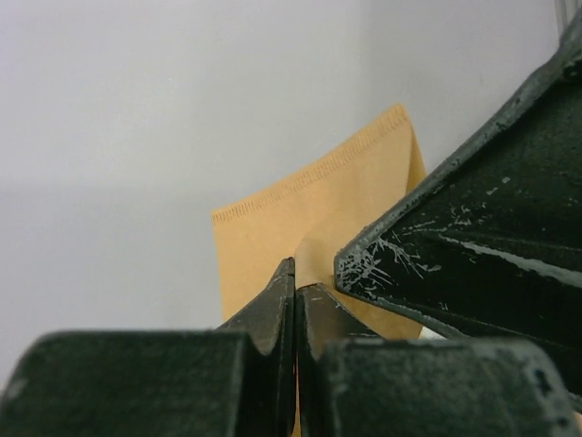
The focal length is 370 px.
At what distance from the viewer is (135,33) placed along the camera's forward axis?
0.453 meters

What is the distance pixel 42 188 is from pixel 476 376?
575mm

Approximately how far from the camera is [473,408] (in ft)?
0.095

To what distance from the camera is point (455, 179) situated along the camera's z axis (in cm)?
8.1

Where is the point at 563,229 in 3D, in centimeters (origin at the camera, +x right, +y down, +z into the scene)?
(5.2, 0.2, 6.8)

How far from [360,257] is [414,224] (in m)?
0.020

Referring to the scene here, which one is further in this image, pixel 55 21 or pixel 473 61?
pixel 473 61

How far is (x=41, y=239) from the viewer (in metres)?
0.517

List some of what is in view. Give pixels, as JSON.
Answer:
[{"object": "coffee filter", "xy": [315, 218]}]

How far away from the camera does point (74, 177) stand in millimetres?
499

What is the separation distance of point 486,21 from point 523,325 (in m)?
0.751

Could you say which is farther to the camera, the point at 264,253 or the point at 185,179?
the point at 185,179

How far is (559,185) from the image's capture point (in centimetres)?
6.9

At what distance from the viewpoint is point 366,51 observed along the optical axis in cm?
58.6

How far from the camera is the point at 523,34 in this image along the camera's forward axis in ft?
2.297

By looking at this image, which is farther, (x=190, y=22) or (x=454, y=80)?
(x=454, y=80)

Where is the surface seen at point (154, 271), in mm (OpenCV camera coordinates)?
(-224, 87, 611)

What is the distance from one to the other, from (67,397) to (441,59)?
0.747 metres
